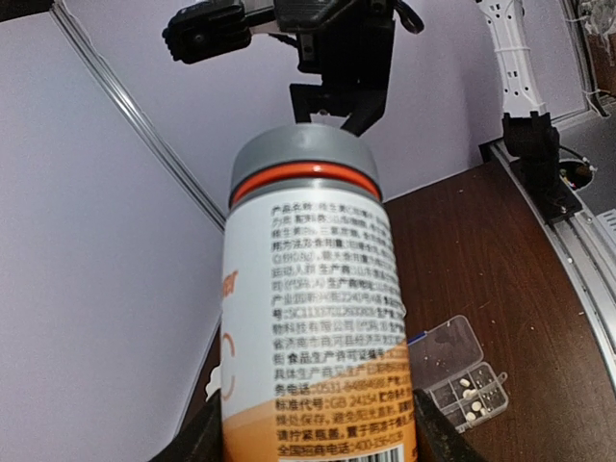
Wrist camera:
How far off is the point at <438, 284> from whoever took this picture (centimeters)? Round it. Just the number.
48
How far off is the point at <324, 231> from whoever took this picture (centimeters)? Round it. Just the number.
8
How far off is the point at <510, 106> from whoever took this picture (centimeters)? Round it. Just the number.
40
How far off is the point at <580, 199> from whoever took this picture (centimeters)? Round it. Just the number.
41
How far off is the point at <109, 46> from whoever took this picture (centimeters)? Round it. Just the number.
63
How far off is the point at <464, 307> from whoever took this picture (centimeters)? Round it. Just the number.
42
